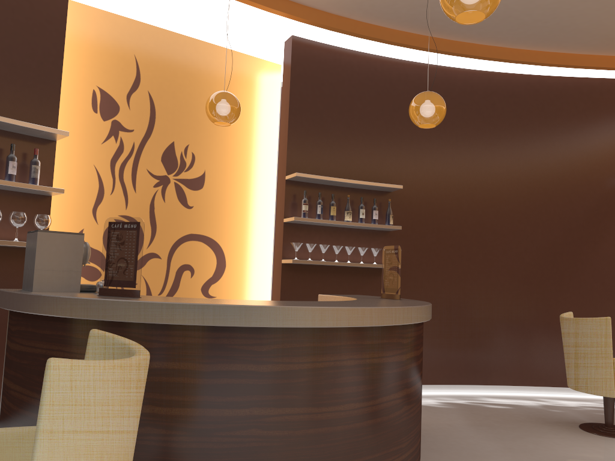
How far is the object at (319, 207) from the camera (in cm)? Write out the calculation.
Opposite edges: (320, 192), (319, 219)
Actual size ≈ 28.2 cm
Size in the image = √((320 − 319)² + (219 − 192)²) = 27 px
Focal length ≈ 530 px
Depth = focal length × actual size ÷ size in the image = 530 × 28.2 ÷ 27 = 553.6 cm
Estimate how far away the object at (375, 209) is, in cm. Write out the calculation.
Opposite edges: (376, 198), (374, 224)
Actual size ≈ 27.8 cm
Size in the image = √((376 − 374)² + (224 − 198)²) = 26 px
Depth = focal length × actual size ÷ size in the image = 530 × 27.8 ÷ 26 = 566.7 cm
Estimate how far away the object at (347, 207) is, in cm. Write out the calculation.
Opposite edges: (348, 195), (348, 222)
Actual size ≈ 28.6 cm
Size in the image = 222 − 195 = 27 px
Depth = focal length × actual size ÷ size in the image = 530 × 28.6 ÷ 27 = 561.4 cm
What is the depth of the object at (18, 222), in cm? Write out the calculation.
Opposite edges: (14, 211), (18, 241)
Actual size ≈ 22.6 cm
Size in the image = √((18 − 14)² + (241 − 211)²) = 30 px
Depth = focal length × actual size ÷ size in the image = 530 × 22.6 ÷ 30 = 399.3 cm
